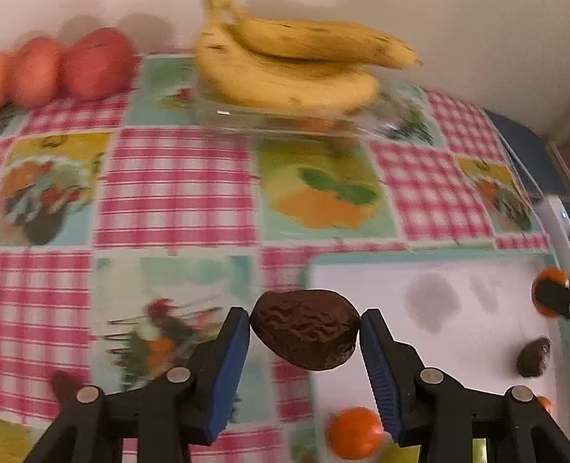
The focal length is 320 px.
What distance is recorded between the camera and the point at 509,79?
0.374m

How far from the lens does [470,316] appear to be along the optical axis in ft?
0.768

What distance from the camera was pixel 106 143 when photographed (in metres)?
0.240

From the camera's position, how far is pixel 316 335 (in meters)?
0.112

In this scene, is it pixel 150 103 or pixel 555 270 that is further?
pixel 150 103

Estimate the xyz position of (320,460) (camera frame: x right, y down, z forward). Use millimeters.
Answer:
(21, 150, 167)

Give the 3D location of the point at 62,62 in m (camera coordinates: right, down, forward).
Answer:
(-0.232, -0.173, 0.228)

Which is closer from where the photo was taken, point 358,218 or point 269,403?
point 269,403

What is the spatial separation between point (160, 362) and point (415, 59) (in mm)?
332

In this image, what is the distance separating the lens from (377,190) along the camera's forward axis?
273 mm

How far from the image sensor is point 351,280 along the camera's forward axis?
227mm

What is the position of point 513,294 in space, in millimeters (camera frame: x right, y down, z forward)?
(233, 65, 255)

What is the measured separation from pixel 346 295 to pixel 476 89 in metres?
0.418

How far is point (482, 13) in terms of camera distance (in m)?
0.282

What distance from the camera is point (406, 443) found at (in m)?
0.063

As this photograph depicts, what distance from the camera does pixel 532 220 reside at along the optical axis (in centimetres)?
31.3

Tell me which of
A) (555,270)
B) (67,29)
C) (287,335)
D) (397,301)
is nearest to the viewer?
(287,335)

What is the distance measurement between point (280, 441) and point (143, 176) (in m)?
0.218

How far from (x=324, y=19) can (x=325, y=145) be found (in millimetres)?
167

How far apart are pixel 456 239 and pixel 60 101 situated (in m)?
0.431

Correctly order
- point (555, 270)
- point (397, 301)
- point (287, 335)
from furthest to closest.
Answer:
point (397, 301) → point (555, 270) → point (287, 335)

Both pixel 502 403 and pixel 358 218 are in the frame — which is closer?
pixel 502 403
